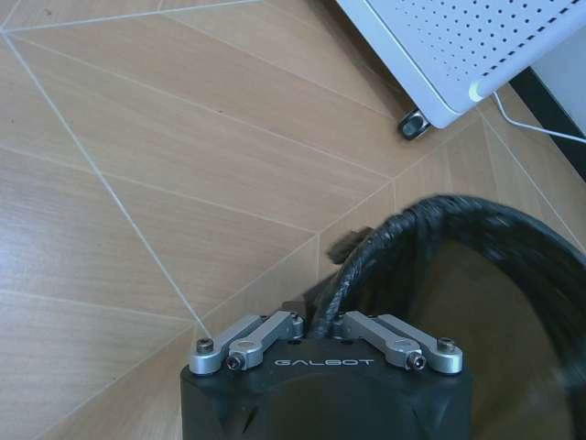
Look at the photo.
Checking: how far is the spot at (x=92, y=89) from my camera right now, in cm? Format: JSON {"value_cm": 42.3}
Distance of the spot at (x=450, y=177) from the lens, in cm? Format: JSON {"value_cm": 69.2}
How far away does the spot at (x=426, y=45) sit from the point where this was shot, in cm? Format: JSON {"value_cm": 56.8}
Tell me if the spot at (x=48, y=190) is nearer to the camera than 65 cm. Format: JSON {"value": true}
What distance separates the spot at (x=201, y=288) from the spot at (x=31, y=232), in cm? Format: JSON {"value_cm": 17.2}
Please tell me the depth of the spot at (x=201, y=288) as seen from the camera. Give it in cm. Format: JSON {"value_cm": 39.7}
